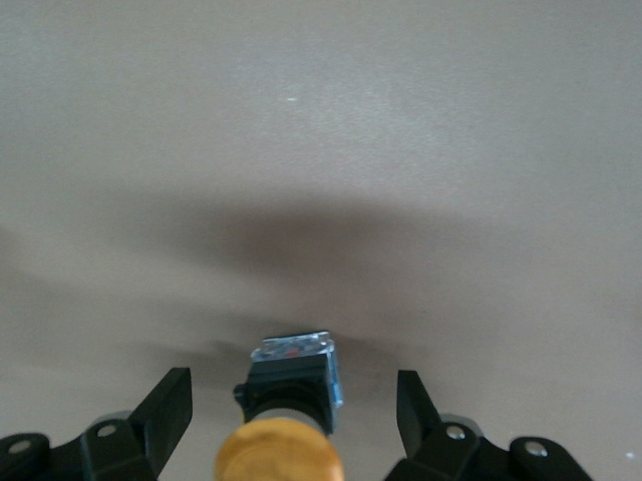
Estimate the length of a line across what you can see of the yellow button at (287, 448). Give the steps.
Physical size ≈ 3.4 cm
Edge pixels: (219, 448), (335, 448)
Size in the image = 335 - 219 = 116 px
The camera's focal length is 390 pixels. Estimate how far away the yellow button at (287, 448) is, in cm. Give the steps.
Depth = focal length * physical size / size in the image = 390 * 3.4 / 116 = 11.4 cm
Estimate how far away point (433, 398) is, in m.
0.188
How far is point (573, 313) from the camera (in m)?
0.180
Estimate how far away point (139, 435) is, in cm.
11.4
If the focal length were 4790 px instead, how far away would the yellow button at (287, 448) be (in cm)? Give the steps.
Depth = focal length * physical size / size in the image = 4790 * 3.4 / 116 = 140.4 cm
